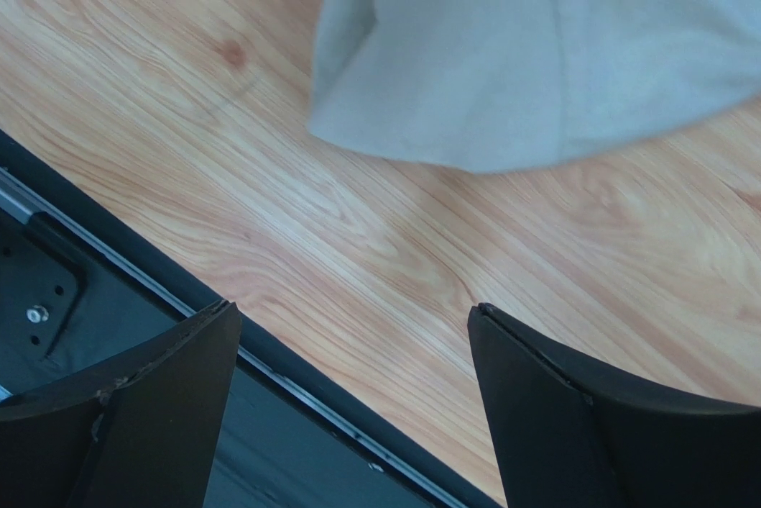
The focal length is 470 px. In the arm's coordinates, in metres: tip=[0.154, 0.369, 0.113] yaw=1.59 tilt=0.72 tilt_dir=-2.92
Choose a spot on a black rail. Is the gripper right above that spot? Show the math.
Black rail: at (282, 350)
Going straight down, the gripper lands at: (385, 256)
Gap right in the image: about -0.060 m
Gap up in the image: about -0.057 m
Image right, in the arm's axes = (cos(yaw), sin(yaw)) = (cos(1.59), sin(1.59)) = (-0.019, 1.000)
Image up, in the arm's axes = (-sin(yaw), cos(yaw)) = (-1.000, -0.019)
Move = gap right * image right + gap up * image up = -0.060 * (-0.019, 1.000) + (-0.057) * (-1.000, -0.019) = (0.058, -0.059) m
New position = tip + move = (0.154, 0.369) + (0.058, -0.059) = (0.212, 0.310) m
Distance to move = sqrt(0.058^2 + (-0.059)^2) = 0.083 m
Lined up (within 0.02 m)? 0.083 >= 0.02, so no
